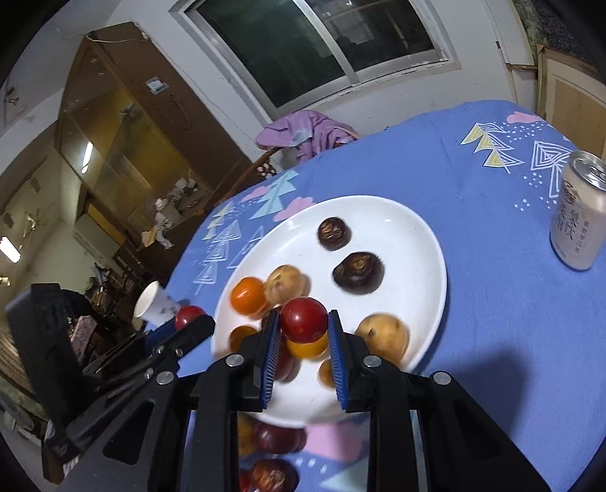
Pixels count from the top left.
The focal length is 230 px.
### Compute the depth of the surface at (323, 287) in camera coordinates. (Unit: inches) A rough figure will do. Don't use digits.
Ten inches

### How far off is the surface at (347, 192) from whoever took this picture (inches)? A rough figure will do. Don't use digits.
Fourteen inches

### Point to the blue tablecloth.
(492, 288)

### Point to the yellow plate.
Not found

